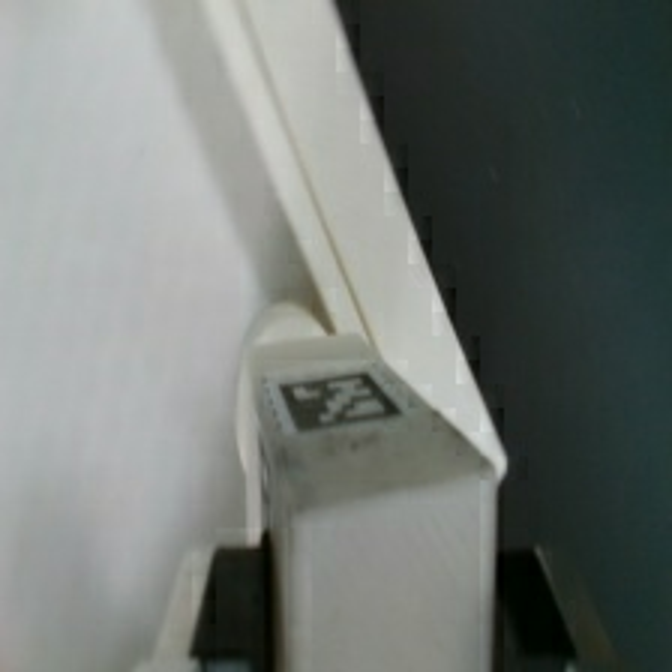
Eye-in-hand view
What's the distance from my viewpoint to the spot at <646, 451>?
About 19.2 centimetres.
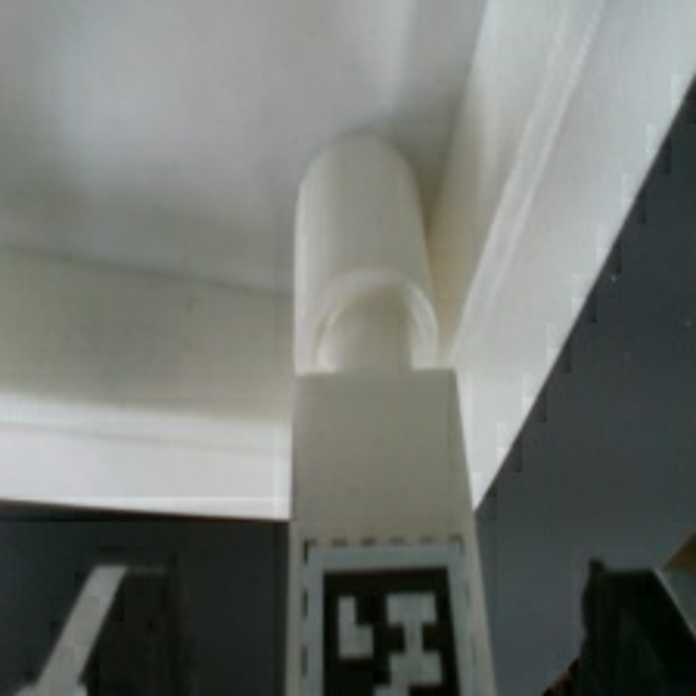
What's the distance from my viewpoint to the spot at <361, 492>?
About 8.3 centimetres.
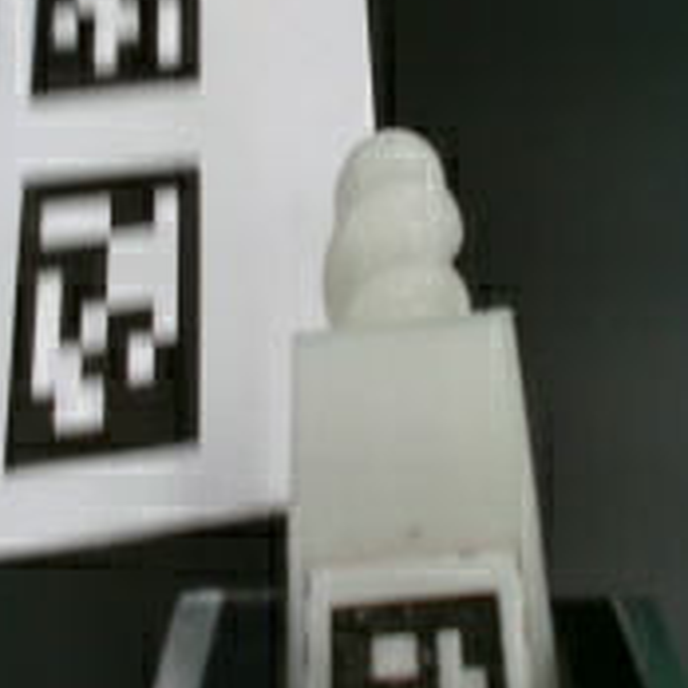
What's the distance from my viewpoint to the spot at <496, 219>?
About 18.1 centimetres.
